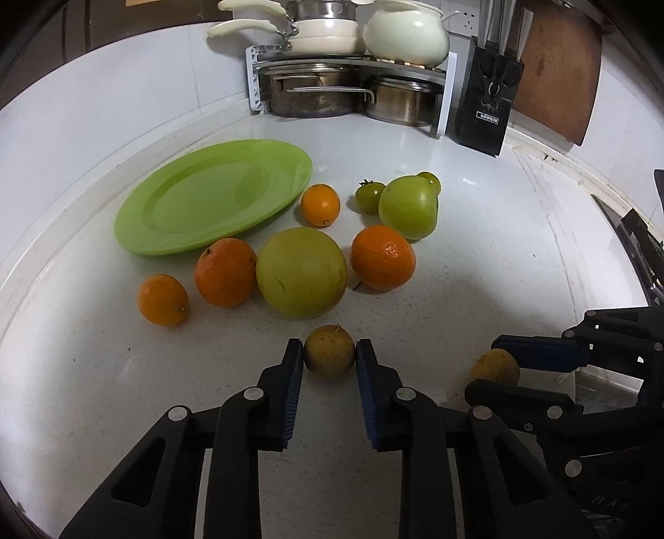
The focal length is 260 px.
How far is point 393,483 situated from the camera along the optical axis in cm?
9.0

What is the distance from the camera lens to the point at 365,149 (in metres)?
0.319

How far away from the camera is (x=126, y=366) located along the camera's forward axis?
12.2 centimetres

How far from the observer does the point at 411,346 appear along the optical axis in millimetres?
137

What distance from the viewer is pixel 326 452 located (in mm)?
101

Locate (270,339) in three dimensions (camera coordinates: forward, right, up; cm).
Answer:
(14.1, -3.4, -3.3)

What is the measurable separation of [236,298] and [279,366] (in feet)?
0.203

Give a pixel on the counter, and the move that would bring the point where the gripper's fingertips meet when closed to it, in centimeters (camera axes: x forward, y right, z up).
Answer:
(477,257), offset (5.3, 12.2, 5.4)

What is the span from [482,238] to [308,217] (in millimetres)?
155

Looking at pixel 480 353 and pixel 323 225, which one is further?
pixel 323 225

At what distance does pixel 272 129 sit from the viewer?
0.384 m

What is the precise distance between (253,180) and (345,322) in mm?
188

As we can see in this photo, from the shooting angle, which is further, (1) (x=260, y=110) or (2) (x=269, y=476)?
(1) (x=260, y=110)

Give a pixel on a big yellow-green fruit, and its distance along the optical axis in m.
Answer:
(301, 272), 0.118 m

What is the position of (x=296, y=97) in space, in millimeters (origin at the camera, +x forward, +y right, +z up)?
(388, -61, 348)

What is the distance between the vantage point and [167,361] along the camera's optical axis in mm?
128

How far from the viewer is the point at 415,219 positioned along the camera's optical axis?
0.546 ft

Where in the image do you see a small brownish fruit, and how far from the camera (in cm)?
(330, 353), 10.9 cm

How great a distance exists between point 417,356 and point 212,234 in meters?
0.163

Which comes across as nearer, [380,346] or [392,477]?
[392,477]

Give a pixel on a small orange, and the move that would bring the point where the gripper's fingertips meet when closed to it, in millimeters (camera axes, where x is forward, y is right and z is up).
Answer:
(163, 299), offset (-2, -99, 24)

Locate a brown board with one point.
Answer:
(556, 71)
